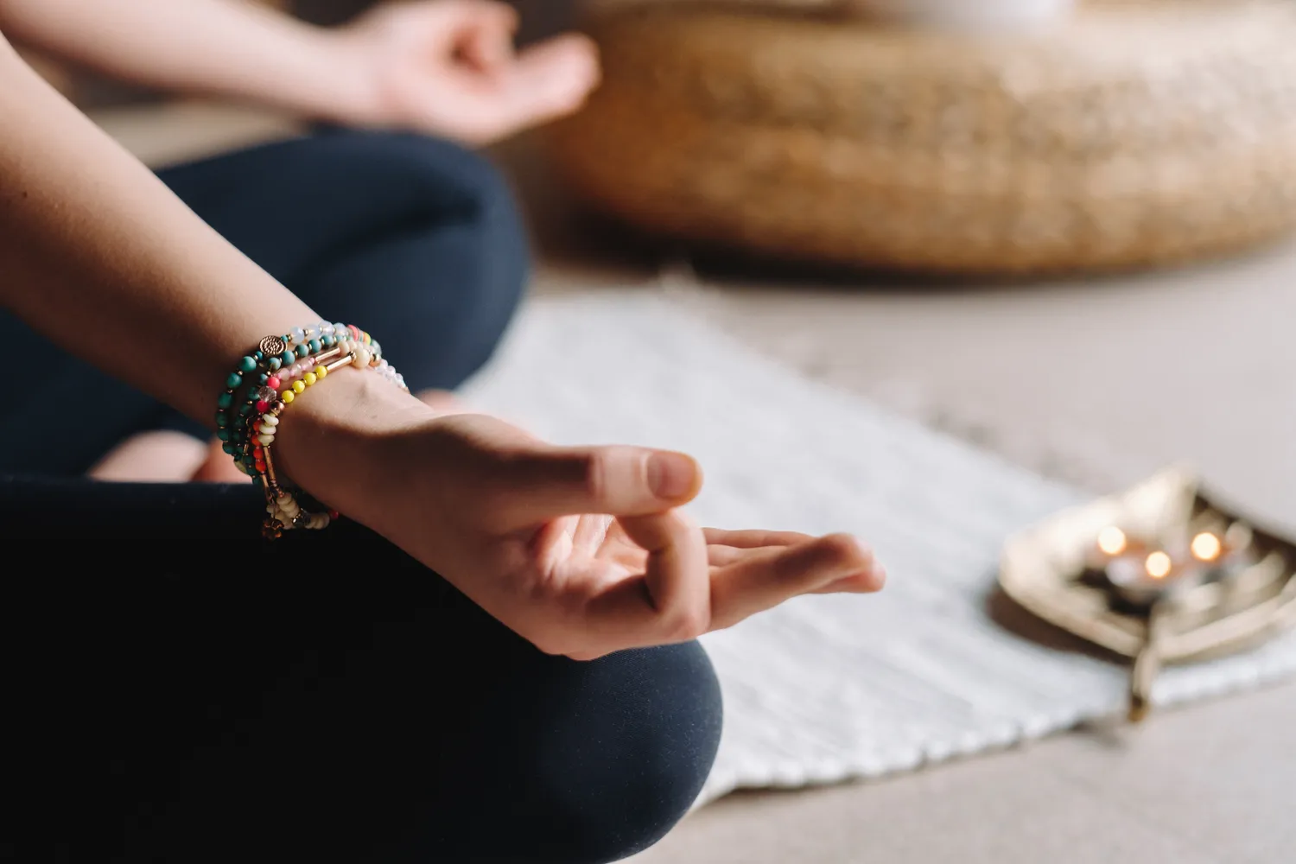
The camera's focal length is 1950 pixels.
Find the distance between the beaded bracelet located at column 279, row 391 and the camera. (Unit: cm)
55.7 cm

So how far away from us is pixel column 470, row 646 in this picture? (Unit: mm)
557 mm

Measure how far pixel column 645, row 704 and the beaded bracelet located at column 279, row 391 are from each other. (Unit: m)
0.139 m

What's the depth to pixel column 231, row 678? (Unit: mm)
578 mm

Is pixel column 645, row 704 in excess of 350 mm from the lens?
Yes

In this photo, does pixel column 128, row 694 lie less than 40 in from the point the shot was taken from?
Yes

